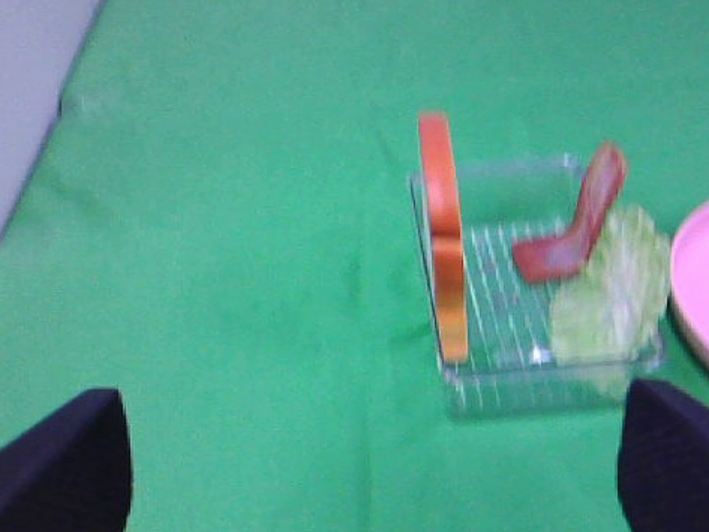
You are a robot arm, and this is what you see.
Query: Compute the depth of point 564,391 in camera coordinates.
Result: 17.8 inches
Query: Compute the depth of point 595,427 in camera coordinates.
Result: 18.0 inches
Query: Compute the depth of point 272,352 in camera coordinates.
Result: 20.0 inches
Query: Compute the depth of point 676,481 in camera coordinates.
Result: 4.0 inches
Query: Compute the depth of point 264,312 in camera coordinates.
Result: 21.1 inches
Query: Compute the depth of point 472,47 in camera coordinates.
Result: 31.3 inches
